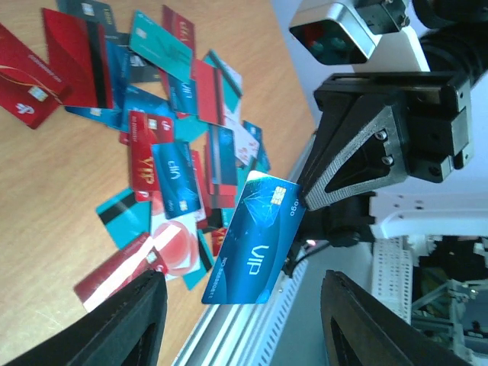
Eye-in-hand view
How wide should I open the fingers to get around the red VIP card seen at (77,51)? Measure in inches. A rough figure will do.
2
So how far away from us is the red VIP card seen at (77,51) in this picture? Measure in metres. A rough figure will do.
0.27
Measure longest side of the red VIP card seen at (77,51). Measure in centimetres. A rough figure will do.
9
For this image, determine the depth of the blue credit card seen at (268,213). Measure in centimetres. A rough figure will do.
18
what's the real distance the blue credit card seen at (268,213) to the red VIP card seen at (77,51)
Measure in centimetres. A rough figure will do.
24
